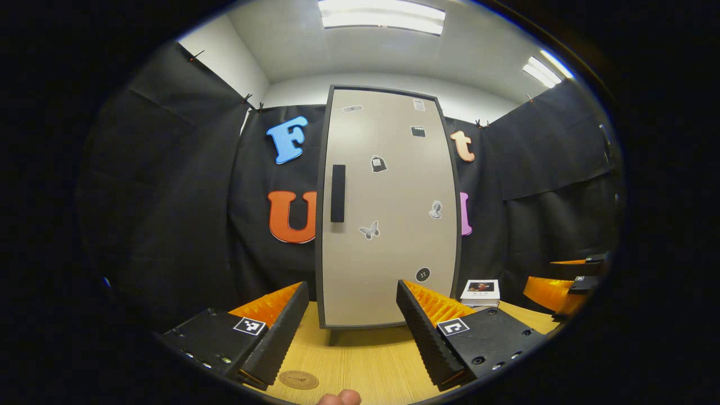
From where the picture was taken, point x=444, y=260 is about 427 mm away.
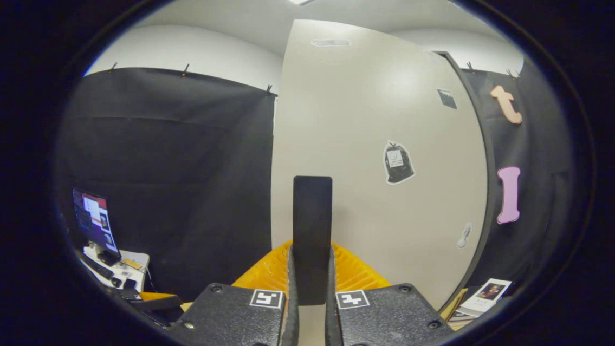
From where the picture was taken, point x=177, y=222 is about 470 mm away.
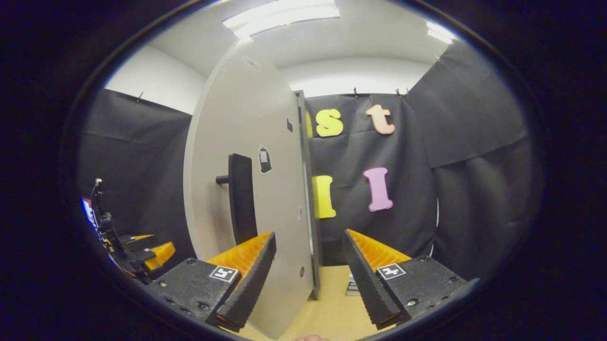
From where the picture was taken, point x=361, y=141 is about 894 mm away.
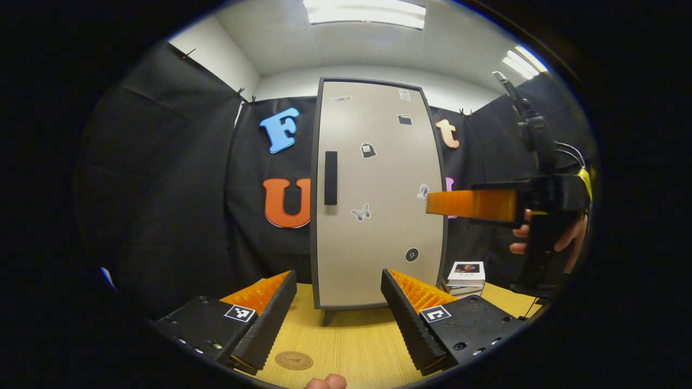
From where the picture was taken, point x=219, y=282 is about 675 mm away.
